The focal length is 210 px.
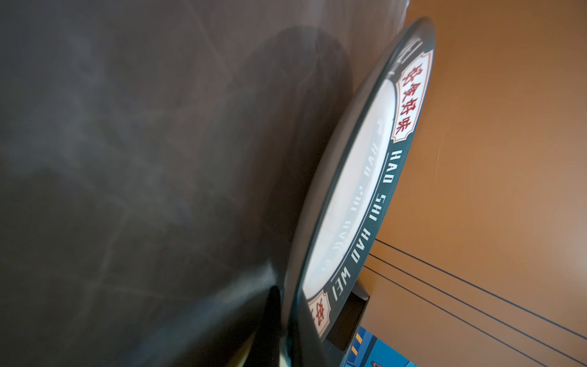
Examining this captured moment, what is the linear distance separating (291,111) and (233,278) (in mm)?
66

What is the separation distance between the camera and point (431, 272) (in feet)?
0.932

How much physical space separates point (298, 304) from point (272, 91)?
2.76 inches

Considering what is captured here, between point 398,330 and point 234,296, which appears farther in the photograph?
point 398,330

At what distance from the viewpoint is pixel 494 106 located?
0.173 m

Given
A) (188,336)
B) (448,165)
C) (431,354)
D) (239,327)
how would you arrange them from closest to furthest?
(188,336)
(239,327)
(448,165)
(431,354)

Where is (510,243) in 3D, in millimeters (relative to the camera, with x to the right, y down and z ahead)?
(230, 61, 211)

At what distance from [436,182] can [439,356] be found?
1.047 ft

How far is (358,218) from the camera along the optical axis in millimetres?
172

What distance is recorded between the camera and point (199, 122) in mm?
50

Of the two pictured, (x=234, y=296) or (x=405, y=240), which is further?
(x=405, y=240)

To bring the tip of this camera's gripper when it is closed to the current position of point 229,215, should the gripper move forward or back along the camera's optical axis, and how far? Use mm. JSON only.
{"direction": "back", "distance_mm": 26}

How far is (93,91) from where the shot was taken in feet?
0.116

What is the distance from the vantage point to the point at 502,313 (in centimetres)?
24.9

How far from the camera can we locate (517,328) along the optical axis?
9.66 inches

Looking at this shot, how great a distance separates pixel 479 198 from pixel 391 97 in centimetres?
17.2

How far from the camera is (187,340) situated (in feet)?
0.238

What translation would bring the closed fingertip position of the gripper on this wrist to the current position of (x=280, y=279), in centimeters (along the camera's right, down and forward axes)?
(-0.4, 0.4, 2.6)

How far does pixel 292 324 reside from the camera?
70mm

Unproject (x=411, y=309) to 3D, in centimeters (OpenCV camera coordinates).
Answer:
(20.6, 20.0, 34.1)

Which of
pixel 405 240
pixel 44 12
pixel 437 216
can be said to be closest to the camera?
pixel 44 12

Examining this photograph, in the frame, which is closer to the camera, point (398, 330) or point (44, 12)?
point (44, 12)

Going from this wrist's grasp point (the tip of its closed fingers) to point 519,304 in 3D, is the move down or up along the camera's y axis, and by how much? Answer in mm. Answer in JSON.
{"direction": "down", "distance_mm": 81}

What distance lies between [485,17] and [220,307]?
9.75 inches

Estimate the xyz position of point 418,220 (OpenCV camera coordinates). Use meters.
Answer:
(0.167, 0.048, 0.260)

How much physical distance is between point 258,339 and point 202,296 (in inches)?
0.93

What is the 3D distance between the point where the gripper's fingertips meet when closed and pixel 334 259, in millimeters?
69
